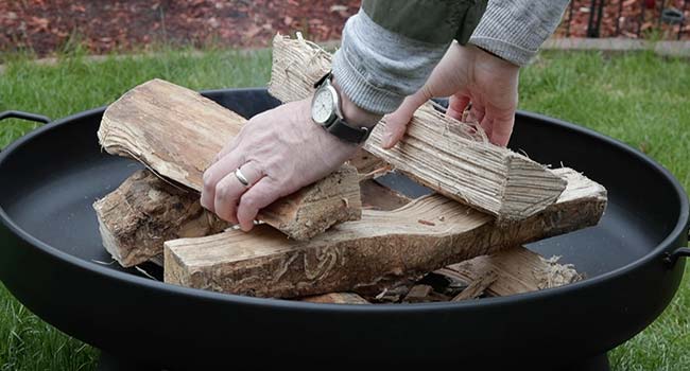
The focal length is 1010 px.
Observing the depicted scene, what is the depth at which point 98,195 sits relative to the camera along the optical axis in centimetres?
253

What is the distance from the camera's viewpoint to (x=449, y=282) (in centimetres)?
229

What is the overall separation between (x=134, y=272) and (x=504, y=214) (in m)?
0.86

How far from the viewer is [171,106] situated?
233 centimetres

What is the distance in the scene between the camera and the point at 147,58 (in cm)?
437

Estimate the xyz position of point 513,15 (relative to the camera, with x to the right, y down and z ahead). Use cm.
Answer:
(34, -35, 205)

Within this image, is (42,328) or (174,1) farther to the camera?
(174,1)

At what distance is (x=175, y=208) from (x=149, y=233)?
0.08 metres

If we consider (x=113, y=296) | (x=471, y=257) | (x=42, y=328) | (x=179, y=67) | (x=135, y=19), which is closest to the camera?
(x=113, y=296)

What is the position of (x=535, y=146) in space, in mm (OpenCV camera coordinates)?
(501, -102, 2666)

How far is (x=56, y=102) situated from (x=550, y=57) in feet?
7.69

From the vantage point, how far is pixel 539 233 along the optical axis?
7.11ft

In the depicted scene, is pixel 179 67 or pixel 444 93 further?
pixel 179 67

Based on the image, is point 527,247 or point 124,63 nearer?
point 527,247

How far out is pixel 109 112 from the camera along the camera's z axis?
2.27 metres

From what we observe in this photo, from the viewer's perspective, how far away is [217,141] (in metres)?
2.20

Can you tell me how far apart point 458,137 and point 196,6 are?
375cm

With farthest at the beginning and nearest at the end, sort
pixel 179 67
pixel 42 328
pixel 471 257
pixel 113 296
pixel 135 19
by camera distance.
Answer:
pixel 135 19 → pixel 179 67 → pixel 42 328 → pixel 471 257 → pixel 113 296

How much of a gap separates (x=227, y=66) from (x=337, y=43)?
0.73m

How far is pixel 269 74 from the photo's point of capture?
412 cm

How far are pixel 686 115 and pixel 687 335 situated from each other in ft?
5.56

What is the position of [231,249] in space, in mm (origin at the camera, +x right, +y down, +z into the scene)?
(-206, 117, 1846)

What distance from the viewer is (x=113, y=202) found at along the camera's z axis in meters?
2.22
